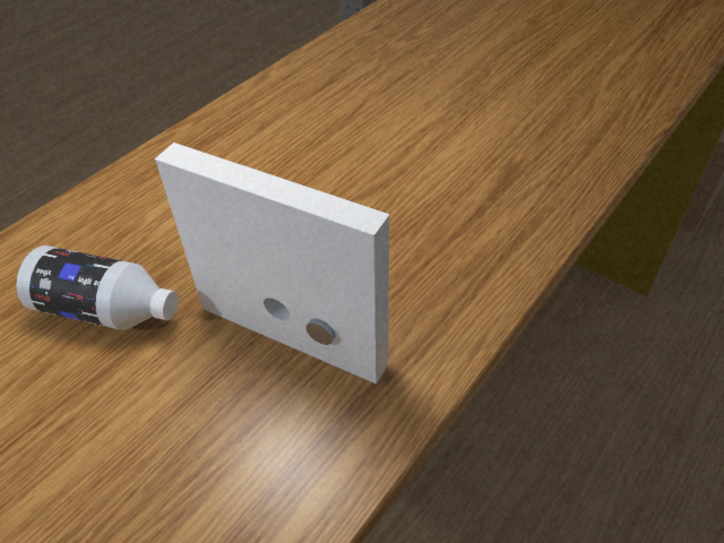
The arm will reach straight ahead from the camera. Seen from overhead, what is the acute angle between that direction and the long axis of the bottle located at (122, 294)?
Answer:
73 degrees.
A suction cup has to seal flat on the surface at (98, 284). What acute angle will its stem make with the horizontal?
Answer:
64 degrees.
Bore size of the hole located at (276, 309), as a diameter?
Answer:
3 cm.
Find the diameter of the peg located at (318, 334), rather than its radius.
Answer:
3 cm.
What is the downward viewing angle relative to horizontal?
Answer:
47 degrees.
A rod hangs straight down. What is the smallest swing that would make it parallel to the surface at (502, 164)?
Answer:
90 degrees.
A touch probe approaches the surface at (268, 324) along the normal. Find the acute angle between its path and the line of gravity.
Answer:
90 degrees.
